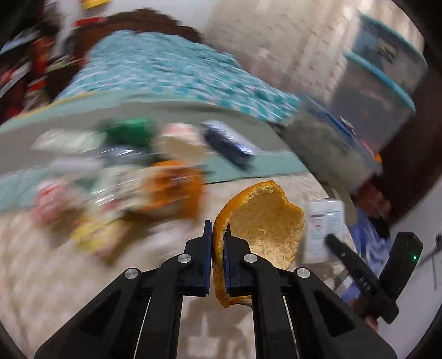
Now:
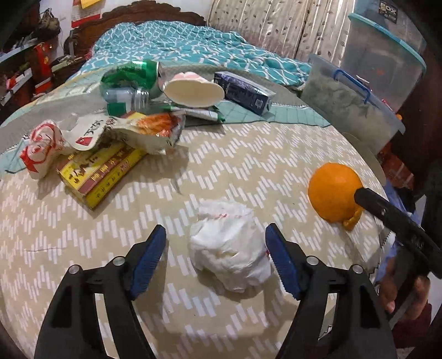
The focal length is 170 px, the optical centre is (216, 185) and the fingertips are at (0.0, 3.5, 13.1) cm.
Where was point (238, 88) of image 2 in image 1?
[225, 143]
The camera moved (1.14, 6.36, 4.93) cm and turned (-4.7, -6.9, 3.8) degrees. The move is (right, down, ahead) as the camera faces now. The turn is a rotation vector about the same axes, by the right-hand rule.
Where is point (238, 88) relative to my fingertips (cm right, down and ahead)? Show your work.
In image 1: (225, 143)
Lens distortion: too large to triangulate
Depth ~ 27.3 cm
Right of the camera ~ 4.0 cm
Down from the camera ~ -17.8 cm
Offset = (right, down, depth) - fingertips = (4.0, -17.8, 27.3) - (0.0, 3.5, 13.1) = (4.0, -21.3, 14.2) cm
Between the fingers? no
